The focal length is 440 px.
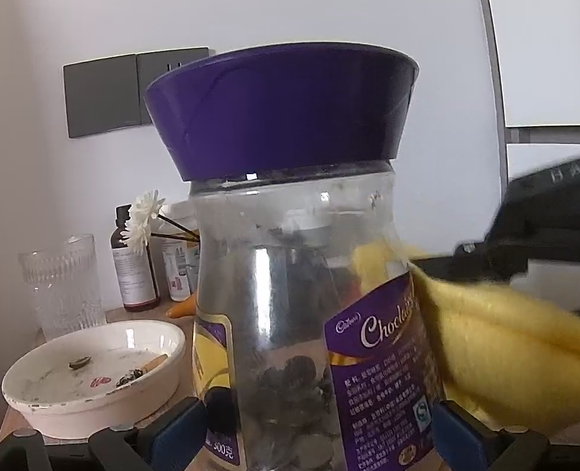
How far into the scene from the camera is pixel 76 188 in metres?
0.45

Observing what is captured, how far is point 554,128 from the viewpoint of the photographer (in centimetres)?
57.1

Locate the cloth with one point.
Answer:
(513, 353)

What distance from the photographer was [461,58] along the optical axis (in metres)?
0.62

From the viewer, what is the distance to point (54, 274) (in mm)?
351

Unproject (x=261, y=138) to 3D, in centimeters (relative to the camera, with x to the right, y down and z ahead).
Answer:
(-0.8, -2.7, 12.2)

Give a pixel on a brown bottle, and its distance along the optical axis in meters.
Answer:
[134,270], 0.443 meters

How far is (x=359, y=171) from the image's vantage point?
0.13 m

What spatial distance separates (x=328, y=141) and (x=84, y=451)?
0.335 feet

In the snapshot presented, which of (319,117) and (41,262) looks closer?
(319,117)

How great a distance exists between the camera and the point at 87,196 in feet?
1.49

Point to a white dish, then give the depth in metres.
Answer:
(98, 377), 0.281 metres

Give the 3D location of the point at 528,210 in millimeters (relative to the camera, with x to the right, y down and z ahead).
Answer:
(86, -11, 145)

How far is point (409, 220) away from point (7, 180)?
51.9cm

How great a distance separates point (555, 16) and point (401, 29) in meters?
0.23

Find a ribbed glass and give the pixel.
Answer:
(63, 288)

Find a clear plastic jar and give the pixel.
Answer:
[288,317]

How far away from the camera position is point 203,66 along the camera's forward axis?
115mm

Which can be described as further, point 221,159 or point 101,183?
point 101,183

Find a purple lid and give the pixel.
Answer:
(282, 110)

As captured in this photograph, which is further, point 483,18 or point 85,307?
point 483,18

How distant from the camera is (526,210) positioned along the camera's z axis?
0.477 feet

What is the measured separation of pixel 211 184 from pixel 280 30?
454mm
